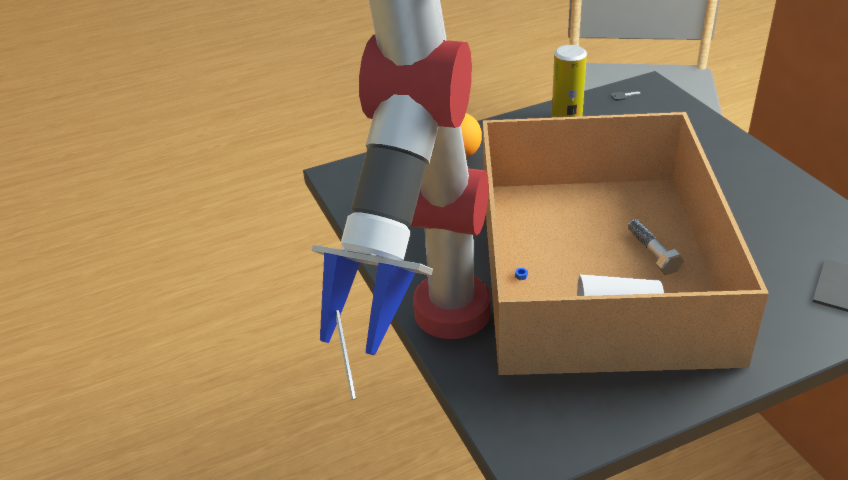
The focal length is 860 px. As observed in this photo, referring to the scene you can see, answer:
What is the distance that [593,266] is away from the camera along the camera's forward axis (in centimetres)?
118.4

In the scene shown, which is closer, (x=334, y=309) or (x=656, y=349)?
(x=334, y=309)

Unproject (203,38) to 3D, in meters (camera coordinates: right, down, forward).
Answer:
(-1.031, -0.942, 4.006)

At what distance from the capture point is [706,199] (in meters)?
1.158

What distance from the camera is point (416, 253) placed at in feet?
4.041

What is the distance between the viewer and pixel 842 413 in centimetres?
183.9

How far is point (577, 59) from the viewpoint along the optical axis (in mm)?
1394

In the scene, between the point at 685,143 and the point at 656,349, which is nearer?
the point at 656,349

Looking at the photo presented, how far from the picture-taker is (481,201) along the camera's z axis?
39.43 inches

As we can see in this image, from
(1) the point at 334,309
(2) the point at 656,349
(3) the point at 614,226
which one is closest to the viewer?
(1) the point at 334,309

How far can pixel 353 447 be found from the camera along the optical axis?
2.101 m

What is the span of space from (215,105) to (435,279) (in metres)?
2.649

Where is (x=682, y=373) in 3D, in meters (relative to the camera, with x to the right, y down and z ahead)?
(0.310, 0.160, 1.027)

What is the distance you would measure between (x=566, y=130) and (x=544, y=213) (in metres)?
0.128

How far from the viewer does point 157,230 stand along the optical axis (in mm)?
2844

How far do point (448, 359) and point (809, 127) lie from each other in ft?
3.359

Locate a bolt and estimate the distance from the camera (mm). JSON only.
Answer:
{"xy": [659, 251], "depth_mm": 1166}

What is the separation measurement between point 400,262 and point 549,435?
1.178 feet
